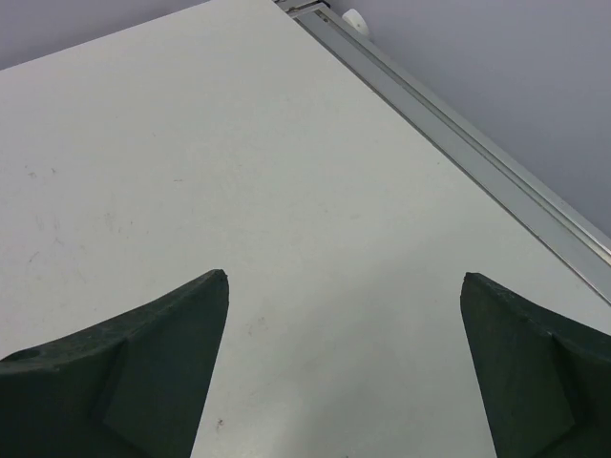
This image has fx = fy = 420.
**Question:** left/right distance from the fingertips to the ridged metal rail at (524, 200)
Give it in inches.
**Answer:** Right 5.0 in

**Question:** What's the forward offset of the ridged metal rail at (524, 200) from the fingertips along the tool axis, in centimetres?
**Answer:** About 12.6 cm

